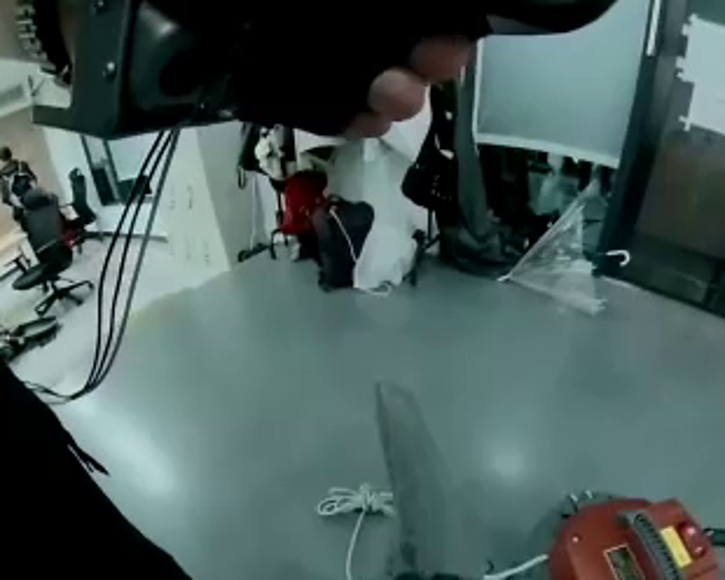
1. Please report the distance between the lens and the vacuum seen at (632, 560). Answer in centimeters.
Looks like 27.4cm.
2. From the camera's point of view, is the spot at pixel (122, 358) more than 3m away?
Nope.
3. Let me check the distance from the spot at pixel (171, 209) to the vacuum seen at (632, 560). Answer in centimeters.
About 345.6cm.
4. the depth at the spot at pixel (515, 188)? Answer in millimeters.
2342mm or so.
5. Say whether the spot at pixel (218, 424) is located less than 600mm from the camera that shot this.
Nope.
